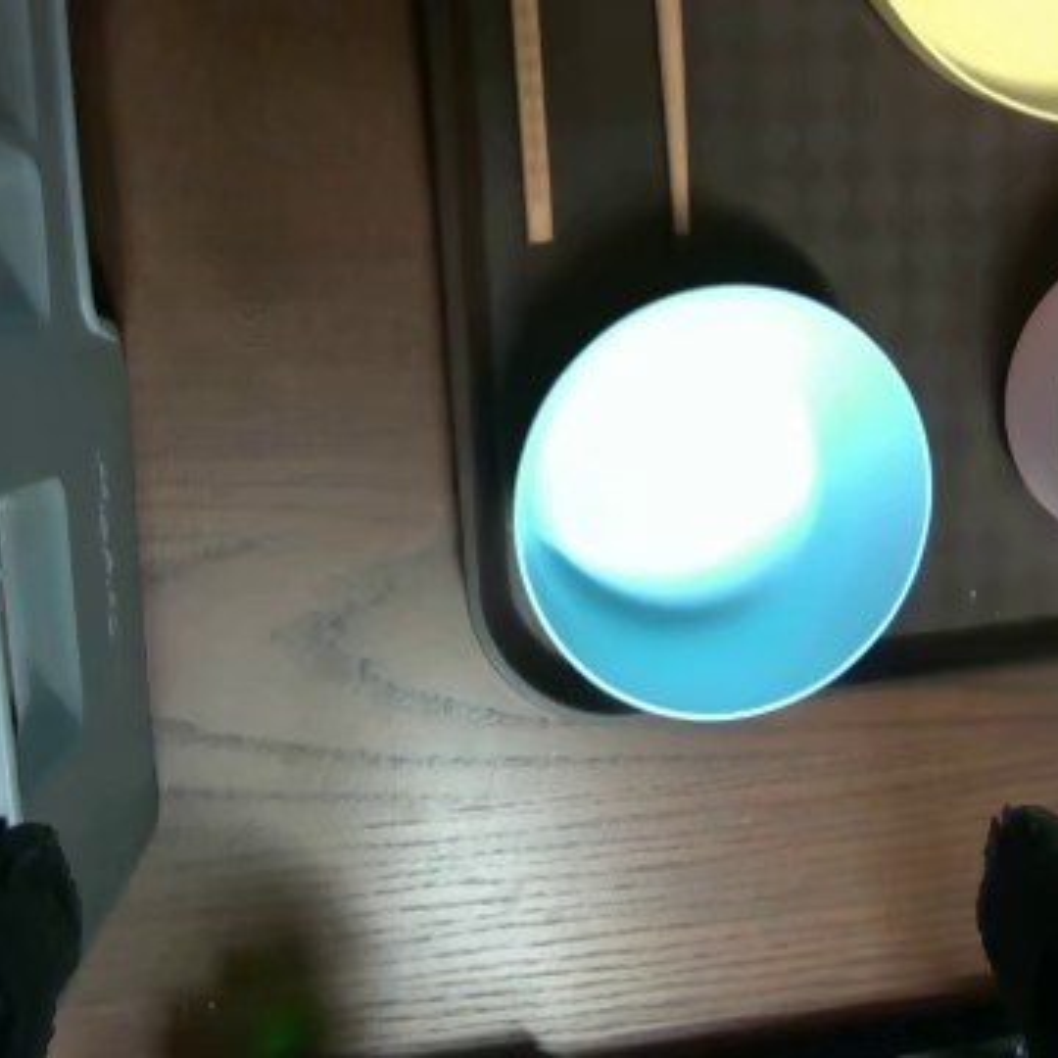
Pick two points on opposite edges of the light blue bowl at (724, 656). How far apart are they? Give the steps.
Actual size ≈ 11.9 cm
Edges: (722, 286), (722, 718)
Size in the image = 718 - 286 = 432 px
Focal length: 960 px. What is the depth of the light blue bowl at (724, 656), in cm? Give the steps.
Distance = focal length * actual size / size in the image = 960 * 11.9 / 432 = 26.4 cm
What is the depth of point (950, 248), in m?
0.306
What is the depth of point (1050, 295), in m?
0.310
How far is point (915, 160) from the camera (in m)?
0.298
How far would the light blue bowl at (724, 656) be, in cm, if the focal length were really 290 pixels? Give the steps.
Distance = focal length * actual size / size in the image = 290 * 11.9 / 432 = 8.0 cm
